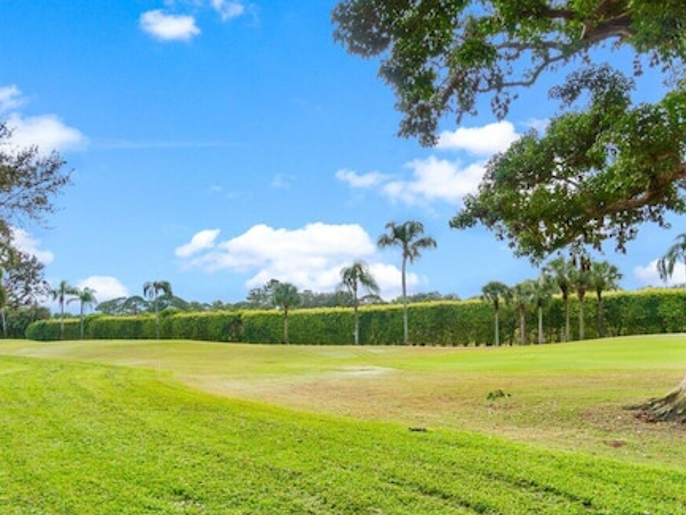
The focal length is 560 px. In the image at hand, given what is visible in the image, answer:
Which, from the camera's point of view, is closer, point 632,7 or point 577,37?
point 632,7

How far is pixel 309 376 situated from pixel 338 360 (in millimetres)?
11083

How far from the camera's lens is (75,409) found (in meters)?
9.96

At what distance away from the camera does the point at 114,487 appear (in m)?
5.22

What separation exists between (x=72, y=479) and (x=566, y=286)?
139 ft

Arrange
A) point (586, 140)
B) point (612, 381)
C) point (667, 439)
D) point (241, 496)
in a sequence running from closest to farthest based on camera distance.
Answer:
point (241, 496) < point (667, 439) < point (586, 140) < point (612, 381)

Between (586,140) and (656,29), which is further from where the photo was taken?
(586,140)

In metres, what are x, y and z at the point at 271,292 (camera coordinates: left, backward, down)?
(7.01, -54.25, 3.45)

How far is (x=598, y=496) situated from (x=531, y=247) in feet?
27.6

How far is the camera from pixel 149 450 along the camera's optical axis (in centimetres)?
664

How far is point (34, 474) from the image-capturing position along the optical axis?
5.65 meters

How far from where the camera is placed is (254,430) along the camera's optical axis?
7837 mm

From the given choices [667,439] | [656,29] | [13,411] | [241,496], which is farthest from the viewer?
[13,411]

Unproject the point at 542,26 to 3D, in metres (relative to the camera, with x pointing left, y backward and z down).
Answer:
(-3.10, -9.04, -3.60)

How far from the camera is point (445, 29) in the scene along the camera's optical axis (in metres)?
8.55

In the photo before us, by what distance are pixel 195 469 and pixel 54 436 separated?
3032 millimetres

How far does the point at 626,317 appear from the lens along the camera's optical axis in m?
42.1

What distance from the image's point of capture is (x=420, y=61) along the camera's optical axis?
8853mm

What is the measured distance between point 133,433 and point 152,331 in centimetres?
5473

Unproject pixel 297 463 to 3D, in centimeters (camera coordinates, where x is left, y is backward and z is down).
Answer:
(51, -602, 225)

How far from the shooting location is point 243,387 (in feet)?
52.4

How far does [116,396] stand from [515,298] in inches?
1440

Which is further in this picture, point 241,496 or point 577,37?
point 577,37
